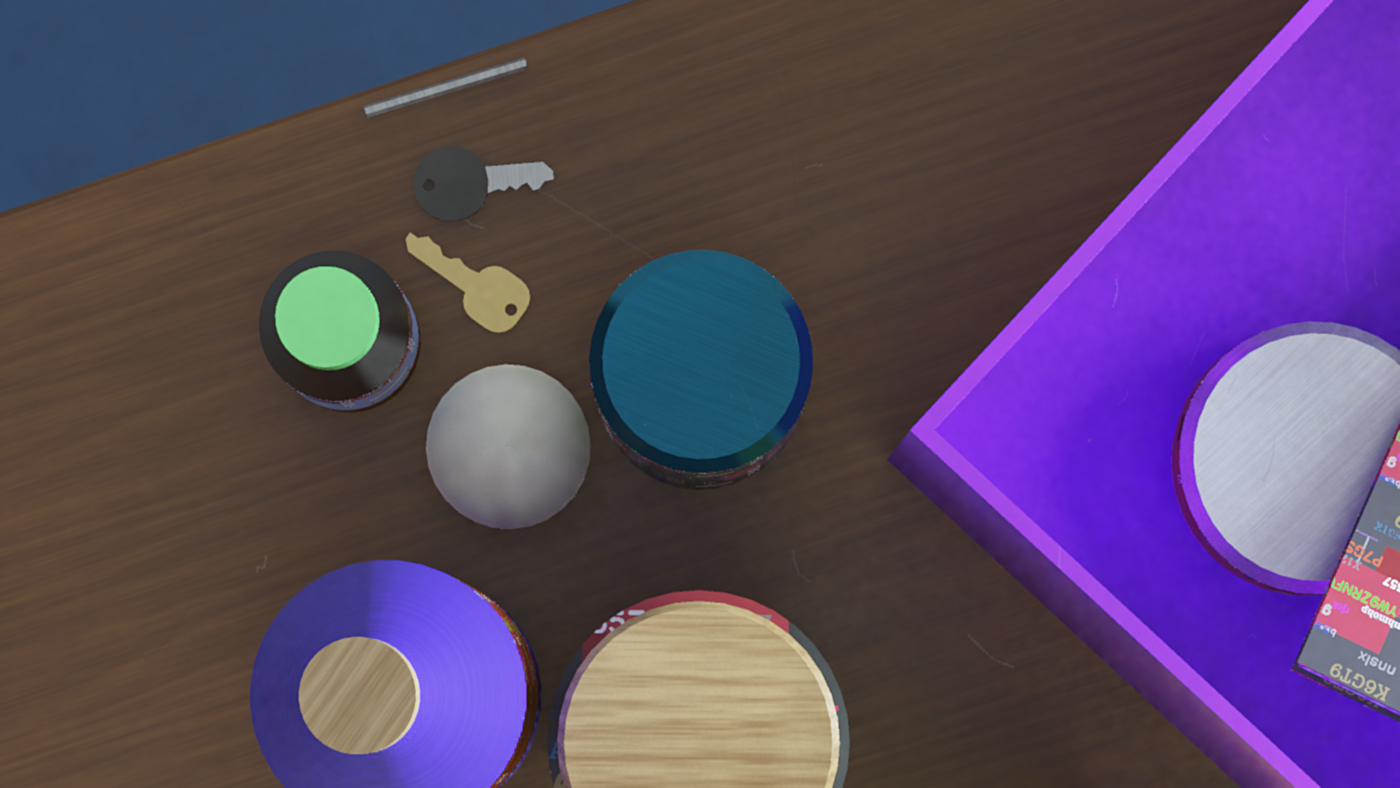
dist the key at (476, 286) to the point at (358, 65) in m? Roughly 0.85 metres in a straight line.
Please tell me the depth of the key at (476, 286) as seen from the camera. Use m. Depth: 1.56 metres.
which is deeper the point at (358, 65) or the point at (696, 702) The point at (358, 65) is the more distant one.
How far back from the lens is the point at (877, 663) in m? I'd say 1.56 metres.
If I'm looking through this camera, how far away is the can at (1286, 450) in m? Depth: 1.52 metres.
